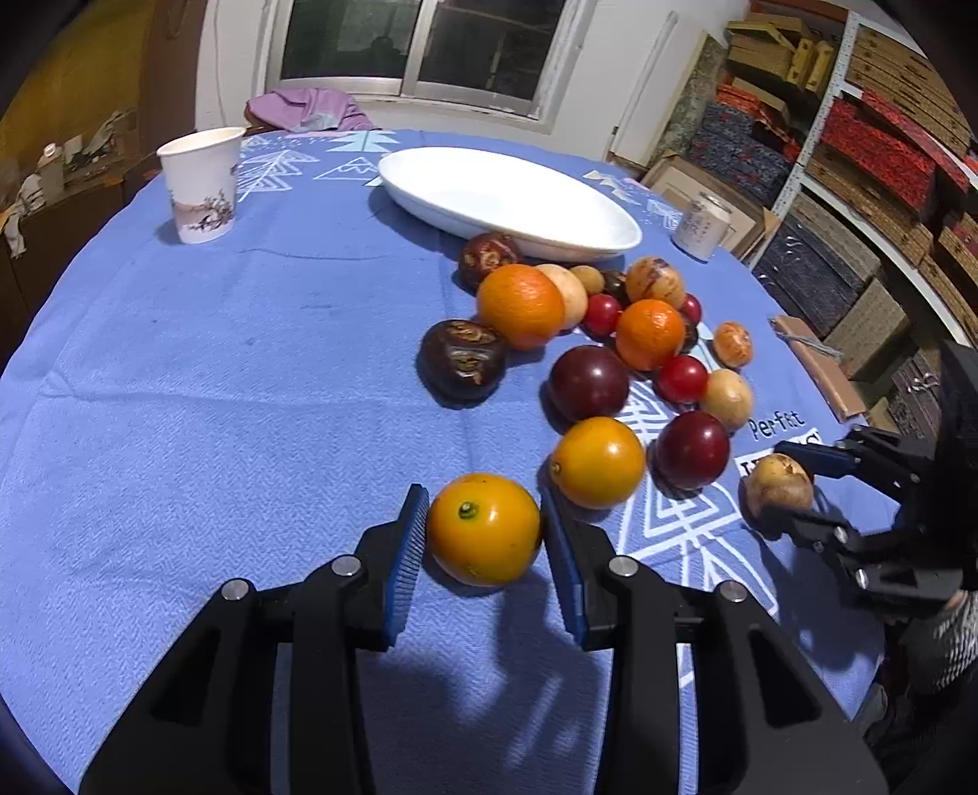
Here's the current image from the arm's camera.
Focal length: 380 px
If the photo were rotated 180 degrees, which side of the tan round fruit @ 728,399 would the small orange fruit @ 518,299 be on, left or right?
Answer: right
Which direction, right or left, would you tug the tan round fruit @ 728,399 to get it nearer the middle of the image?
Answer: left
